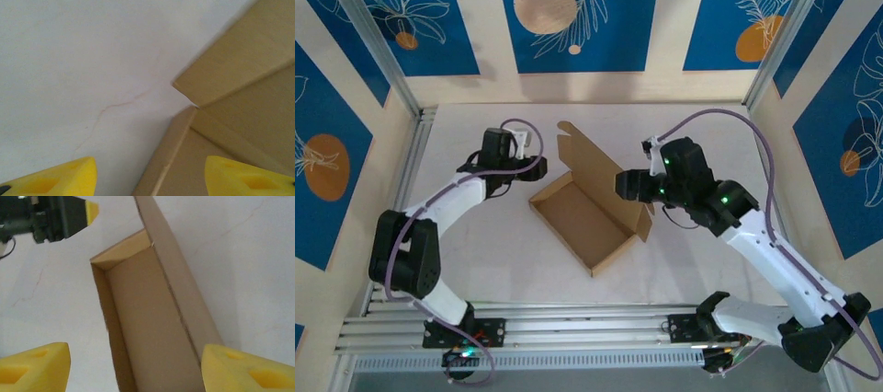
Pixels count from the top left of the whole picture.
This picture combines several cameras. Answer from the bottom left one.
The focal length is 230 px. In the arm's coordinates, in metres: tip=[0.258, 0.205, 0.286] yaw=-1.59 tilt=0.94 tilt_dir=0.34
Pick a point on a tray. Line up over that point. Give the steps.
Tray: at (145, 325)
Spot straight below the gripper: (217, 361)
Error right in the image ≈ -0.111 m
Error up in the image ≈ 0.060 m
Image right, in the arm's axes = (cos(yaw), sin(yaw)) = (cos(-1.59), sin(-1.59)) = (-0.019, -1.000)
Image up, in the arm's axes = (-sin(yaw), cos(yaw)) = (1.000, -0.019)
Move = error right × image right + error up × image up = -0.111 × (-0.019, -1.000) + 0.060 × (1.000, -0.019) = (0.062, 0.110) m
Target = tip + move = (0.258, 0.205) + (0.062, 0.110) = (0.320, 0.315) m
Distance to move = √(0.062² + 0.110²) = 0.126 m
Lined up before the move (within 0.02 m)? 0.126 ≥ 0.02, so no
